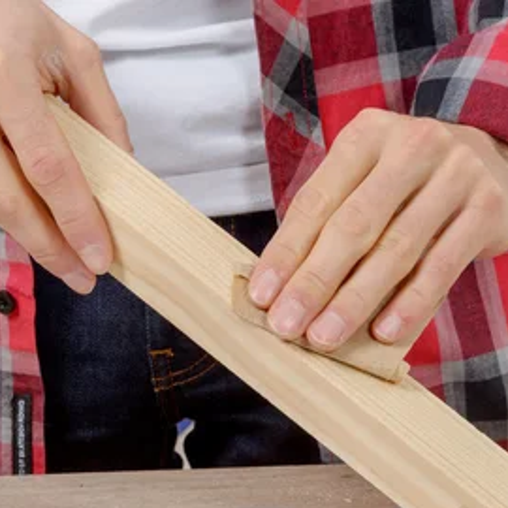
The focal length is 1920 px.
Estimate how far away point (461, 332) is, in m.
1.40
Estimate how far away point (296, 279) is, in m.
1.05
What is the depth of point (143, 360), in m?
1.36
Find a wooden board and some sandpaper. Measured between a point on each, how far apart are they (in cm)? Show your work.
Wooden board: at (305, 377), depth: about 107.2 cm
Sandpaper: at (347, 352), depth: about 107.9 cm
Difference in the image plane: about 2.7 cm
Depth difference = 107.9 - 107.2 = 0.7 cm
Total distance = sqrt(difference in the image plane^2 + depth difference^2) = sqrt(2.7^2 + 0.7^2) = 2.8 cm
